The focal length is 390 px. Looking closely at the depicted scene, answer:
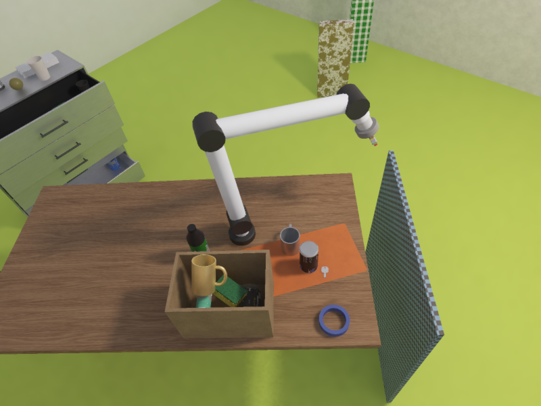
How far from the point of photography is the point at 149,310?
1354 millimetres

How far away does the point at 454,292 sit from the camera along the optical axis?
2139mm

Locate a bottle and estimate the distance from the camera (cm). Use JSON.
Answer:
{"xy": [196, 239], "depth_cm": 135.3}

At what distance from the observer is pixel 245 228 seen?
56.09 inches

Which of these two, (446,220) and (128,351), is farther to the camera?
(446,220)

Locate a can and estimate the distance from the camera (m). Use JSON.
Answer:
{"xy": [308, 256], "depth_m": 1.306}

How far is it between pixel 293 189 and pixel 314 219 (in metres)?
0.185

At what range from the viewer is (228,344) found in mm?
1259

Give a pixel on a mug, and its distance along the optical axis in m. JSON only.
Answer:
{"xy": [290, 237], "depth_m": 1.477}

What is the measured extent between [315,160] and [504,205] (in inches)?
50.08

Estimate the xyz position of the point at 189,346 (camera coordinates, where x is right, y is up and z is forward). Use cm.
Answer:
(-26.8, -47.0, 126.5)

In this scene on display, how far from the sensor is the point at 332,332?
1236 mm

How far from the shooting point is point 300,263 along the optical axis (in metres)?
1.378

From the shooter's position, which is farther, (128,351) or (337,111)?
(128,351)

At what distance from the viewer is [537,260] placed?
222.2 cm

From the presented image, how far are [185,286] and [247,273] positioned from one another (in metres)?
0.210

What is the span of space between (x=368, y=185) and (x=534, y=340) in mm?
1265

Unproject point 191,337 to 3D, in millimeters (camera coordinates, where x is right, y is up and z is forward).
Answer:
(-260, -443, 1272)

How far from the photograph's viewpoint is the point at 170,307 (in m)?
1.133

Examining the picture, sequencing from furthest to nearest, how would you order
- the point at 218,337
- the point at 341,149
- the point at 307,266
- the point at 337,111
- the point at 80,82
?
the point at 341,149 > the point at 80,82 > the point at 307,266 > the point at 218,337 > the point at 337,111
